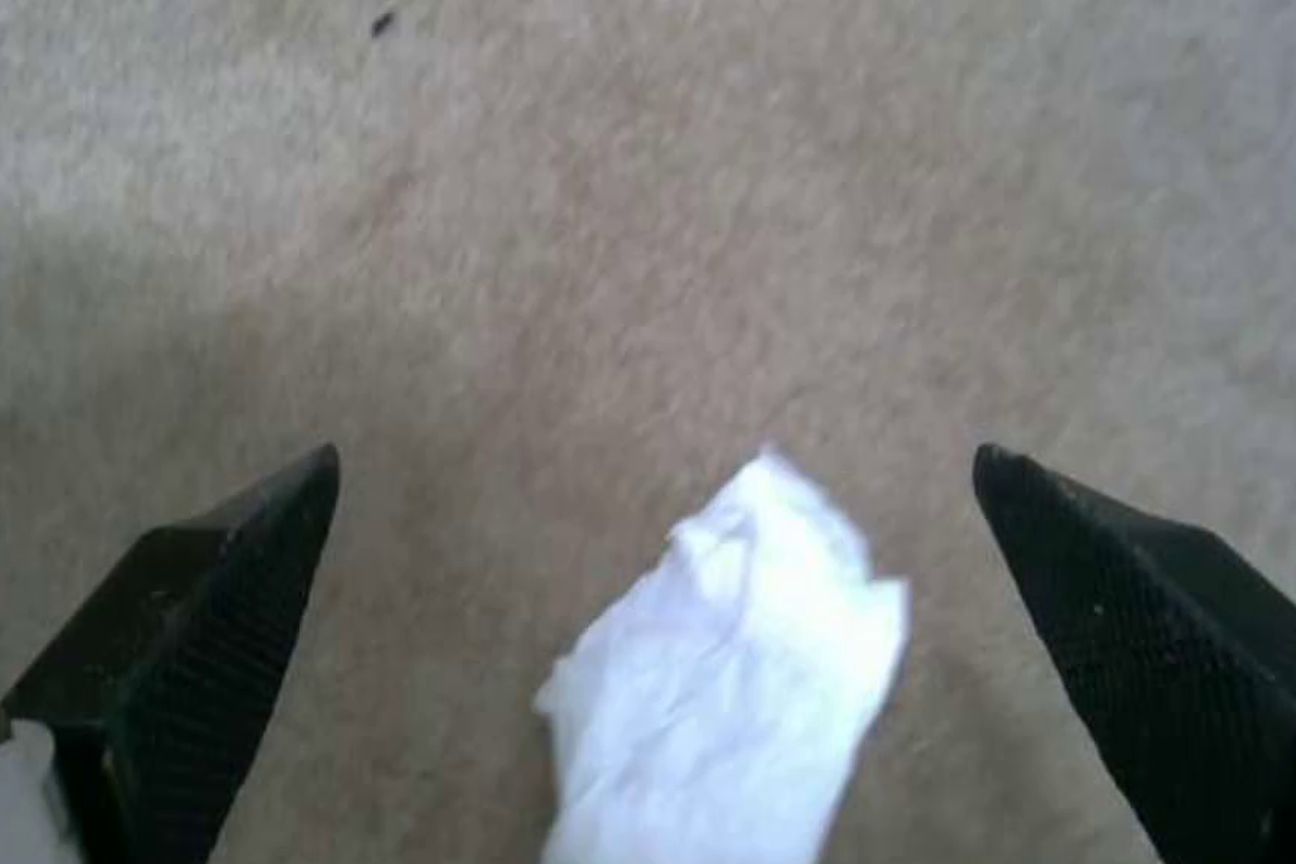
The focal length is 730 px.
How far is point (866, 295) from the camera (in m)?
0.238
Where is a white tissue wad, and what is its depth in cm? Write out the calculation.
Position in the image: (711, 708)
Edges: (571, 653), (851, 771)
Size in the image = √((851 − 571)² + (771 − 653)²) = 304 px
Physical size ≈ 7.0 cm
Distance from the camera = focal length × physical size ÷ size in the image = 730 × 7.0 ÷ 304 = 16.8 cm
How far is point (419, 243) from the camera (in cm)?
25.5
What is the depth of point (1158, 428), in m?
0.217
